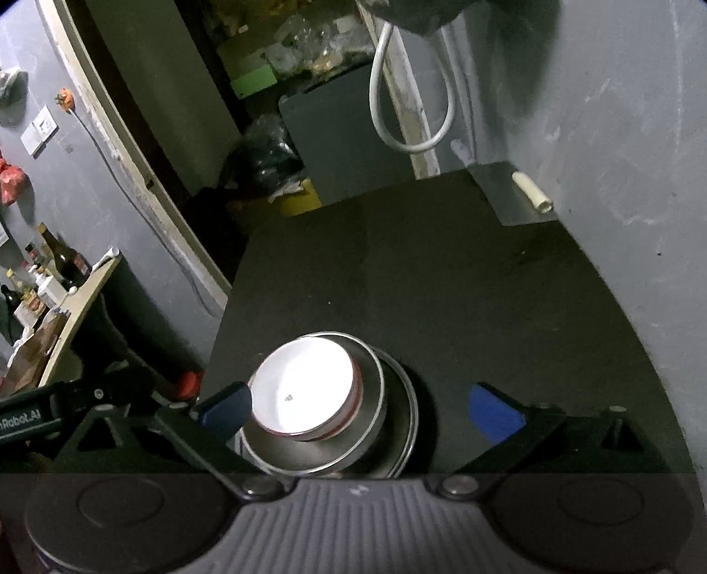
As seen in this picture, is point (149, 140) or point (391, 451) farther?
point (149, 140)

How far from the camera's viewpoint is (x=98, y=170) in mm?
747

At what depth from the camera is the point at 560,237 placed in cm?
36.2

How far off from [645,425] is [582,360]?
8.7 cm

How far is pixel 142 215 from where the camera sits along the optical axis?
2.823 feet

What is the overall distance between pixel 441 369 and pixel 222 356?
276 millimetres

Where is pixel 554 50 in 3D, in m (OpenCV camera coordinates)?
(0.203, -0.248, 0.246)

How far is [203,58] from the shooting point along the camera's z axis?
1.533 m

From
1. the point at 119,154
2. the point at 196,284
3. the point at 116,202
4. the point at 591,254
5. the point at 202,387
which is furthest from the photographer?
the point at 196,284

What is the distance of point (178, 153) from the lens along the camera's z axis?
1.687 meters

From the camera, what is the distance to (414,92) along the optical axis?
2.263 feet

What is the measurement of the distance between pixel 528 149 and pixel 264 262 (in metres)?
0.445

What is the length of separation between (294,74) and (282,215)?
2.686 ft

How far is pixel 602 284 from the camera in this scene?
0.966 ft

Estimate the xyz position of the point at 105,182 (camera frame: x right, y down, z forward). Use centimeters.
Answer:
(-72.0, -31.2, 77.5)

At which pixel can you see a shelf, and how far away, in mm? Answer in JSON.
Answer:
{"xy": [84, 298], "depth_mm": 818}

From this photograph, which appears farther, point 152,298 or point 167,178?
point 152,298

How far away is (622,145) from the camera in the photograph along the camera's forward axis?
209mm
